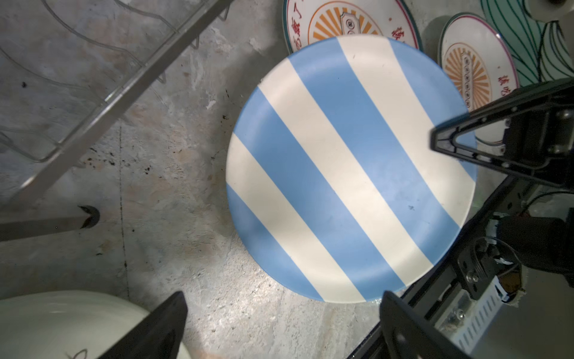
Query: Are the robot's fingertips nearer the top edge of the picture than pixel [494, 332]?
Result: yes
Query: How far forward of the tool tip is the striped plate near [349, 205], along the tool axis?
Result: 8.3 centimetres
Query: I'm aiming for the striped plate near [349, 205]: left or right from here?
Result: right
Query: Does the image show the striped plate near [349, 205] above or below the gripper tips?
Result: above
